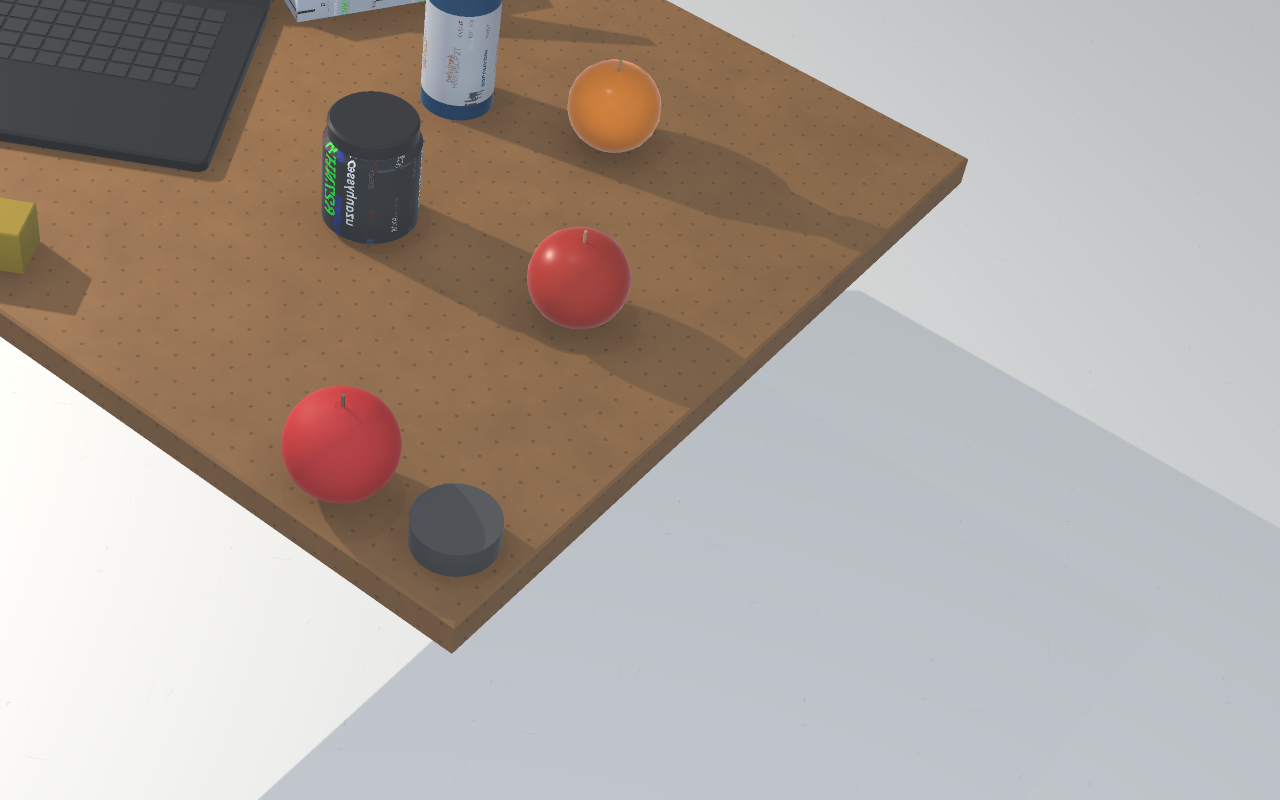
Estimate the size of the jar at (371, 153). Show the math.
Physical size ≈ 11.4 cm
Endpoints: (370, 243), (373, 91)
Size in the image = sqrt((373 - 370)^2 + (243 - 91)^2) = 152 px
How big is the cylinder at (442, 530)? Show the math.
Physical size ≈ 6.1 cm
Endpoints: (408, 530), (502, 530)
Size in the image = 502 - 408 = 94 px
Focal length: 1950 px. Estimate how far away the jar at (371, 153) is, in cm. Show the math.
Depth = focal length * physical size / size in the image = 1950 * 11.4 / 152 = 146.2 cm
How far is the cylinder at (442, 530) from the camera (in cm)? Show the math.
Depth = focal length * physical size / size in the image = 1950 * 6.1 / 94 = 126.5 cm
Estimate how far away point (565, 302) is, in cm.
141.6
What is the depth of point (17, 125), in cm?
152.3
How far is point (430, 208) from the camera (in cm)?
153.6
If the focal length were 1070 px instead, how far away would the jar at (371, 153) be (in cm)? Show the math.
Depth = focal length * physical size / size in the image = 1070 * 11.4 / 152 = 80.2 cm
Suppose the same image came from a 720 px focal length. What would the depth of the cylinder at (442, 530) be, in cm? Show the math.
Depth = focal length * physical size / size in the image = 720 * 6.1 / 94 = 46.7 cm
